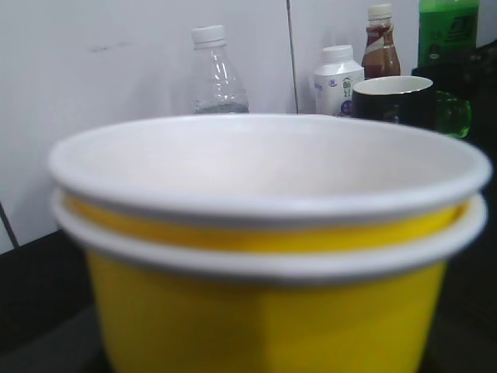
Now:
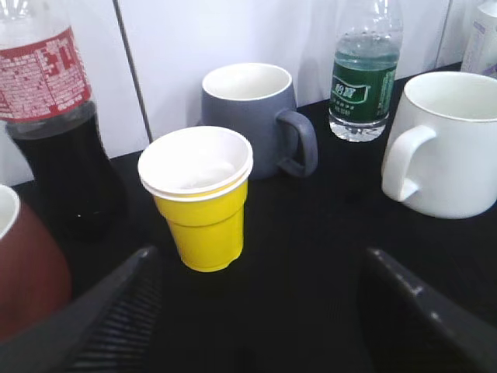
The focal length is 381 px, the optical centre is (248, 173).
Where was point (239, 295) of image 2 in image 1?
out of view
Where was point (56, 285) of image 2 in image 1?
out of view
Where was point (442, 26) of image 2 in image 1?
[292, 92]
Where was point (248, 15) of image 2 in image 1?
[104, 98]
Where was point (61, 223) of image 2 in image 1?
out of view
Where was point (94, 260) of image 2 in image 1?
out of view
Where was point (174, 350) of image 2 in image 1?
out of view
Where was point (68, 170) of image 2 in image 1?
out of view
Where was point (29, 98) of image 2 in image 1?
out of view
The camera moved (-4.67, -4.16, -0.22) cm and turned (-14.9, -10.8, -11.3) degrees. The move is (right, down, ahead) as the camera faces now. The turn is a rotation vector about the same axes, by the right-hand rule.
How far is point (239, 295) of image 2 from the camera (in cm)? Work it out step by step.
Same point in image 1: out of view, so can't triangulate
Depth by eye ≈ 25.5 cm
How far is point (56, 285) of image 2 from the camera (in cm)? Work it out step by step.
Same point in image 1: out of view, so can't triangulate
Depth by eye ≈ 22.9 cm
